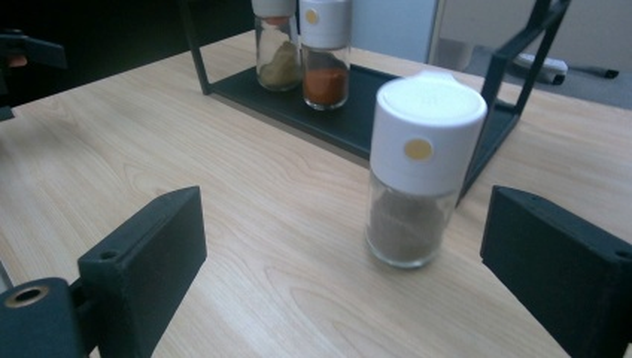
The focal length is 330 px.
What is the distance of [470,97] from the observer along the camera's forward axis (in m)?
0.204

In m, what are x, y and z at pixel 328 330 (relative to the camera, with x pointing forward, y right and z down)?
(0.226, 0.009, 0.106)

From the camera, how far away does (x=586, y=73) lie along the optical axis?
6.998 ft

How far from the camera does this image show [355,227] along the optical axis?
0.979 ft

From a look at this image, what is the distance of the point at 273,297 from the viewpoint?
0.802 feet

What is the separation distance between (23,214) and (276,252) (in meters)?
0.279

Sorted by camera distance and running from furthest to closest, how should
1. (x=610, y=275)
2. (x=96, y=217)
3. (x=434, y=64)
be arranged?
(x=434, y=64) > (x=96, y=217) > (x=610, y=275)

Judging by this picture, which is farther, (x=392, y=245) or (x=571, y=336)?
(x=392, y=245)

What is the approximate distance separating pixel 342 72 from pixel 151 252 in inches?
15.31

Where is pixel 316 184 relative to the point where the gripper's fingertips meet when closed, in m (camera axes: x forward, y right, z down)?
(0.233, -0.008, -0.001)

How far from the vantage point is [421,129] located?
0.188m

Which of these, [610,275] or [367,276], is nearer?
[610,275]

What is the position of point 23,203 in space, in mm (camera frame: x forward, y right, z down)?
(348, -316, 26)

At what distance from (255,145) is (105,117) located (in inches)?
10.43

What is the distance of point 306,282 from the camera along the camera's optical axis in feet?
0.834

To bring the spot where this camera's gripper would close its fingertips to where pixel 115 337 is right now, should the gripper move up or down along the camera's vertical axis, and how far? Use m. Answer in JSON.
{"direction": "down", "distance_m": 0.024}

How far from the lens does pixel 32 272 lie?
27.8cm

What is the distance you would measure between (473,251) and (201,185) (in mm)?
280

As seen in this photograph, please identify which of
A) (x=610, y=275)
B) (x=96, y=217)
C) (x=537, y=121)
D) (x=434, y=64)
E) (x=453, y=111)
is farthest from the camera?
(x=434, y=64)

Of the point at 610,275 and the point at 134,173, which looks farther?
the point at 134,173

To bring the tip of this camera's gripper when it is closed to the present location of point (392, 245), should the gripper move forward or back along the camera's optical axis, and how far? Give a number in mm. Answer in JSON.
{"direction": "forward", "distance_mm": 133}

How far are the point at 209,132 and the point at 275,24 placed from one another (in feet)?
0.564

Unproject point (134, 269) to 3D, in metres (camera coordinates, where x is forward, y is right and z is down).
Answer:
(0.062, -0.035, 0.017)

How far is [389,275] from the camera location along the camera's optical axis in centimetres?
26.0

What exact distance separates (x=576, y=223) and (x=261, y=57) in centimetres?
47.0

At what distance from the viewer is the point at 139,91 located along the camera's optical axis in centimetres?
55.8

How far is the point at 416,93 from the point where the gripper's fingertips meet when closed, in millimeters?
129
